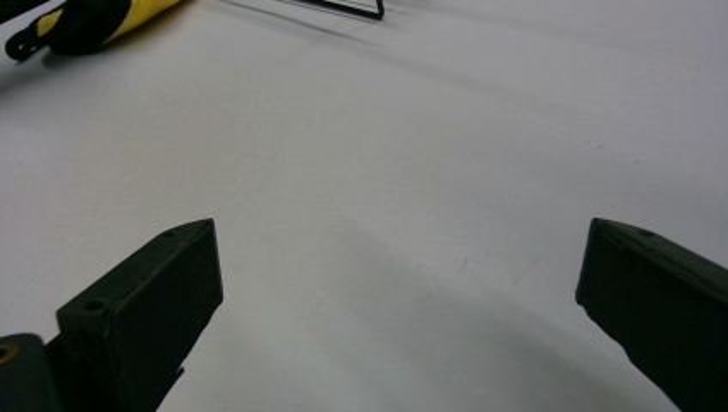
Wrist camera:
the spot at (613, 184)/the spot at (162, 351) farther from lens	the spot at (613, 184)
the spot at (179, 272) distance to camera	7.5cm
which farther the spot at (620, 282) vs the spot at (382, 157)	the spot at (382, 157)
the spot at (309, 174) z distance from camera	18.7cm
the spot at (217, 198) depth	19.1cm
